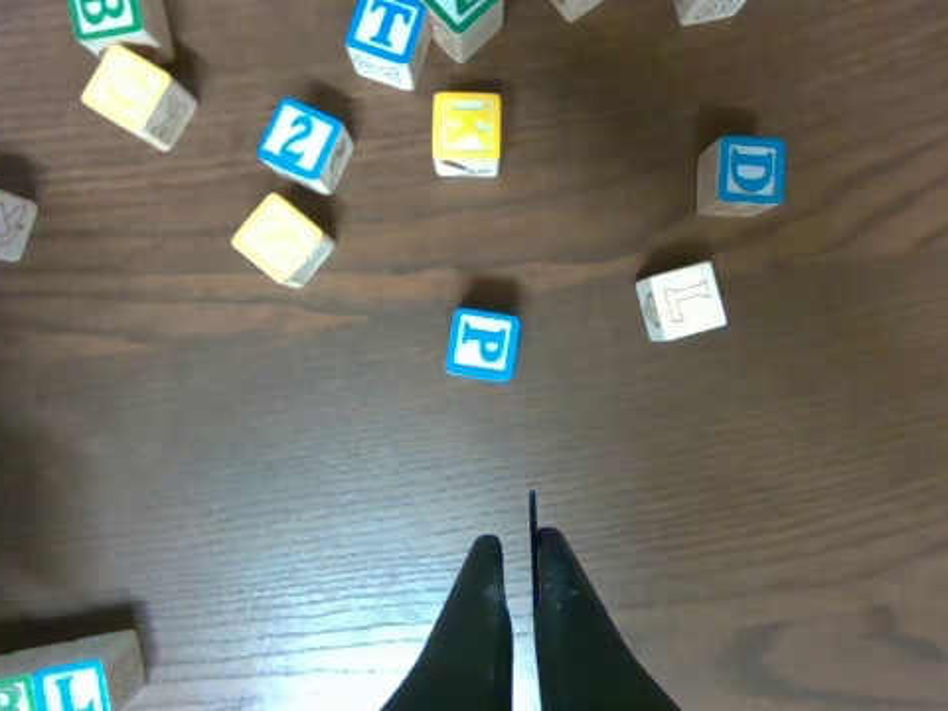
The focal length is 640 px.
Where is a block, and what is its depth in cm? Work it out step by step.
Position in the image: (135, 91)
Endpoints: (122, 128), (159, 67)
Apparent span = sqrt((159 - 122)**2 + (128 - 67)**2) = 71 px
Real span ~ 3.2 cm
Distance = focal length * real span / apparent span = 640 * 3.2 / 71 = 28.8 cm
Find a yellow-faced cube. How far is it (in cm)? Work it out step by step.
Position in the image: (463, 147)
Endpoints: (467, 93), (467, 176)
Apparent span = 176 - 93 = 83 px
Real span ~ 3.7 cm
Distance = focal length * real span / apparent span = 640 * 3.7 / 83 = 28.5 cm
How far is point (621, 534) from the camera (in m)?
0.324
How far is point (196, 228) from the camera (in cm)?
31.3
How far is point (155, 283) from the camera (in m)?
0.312
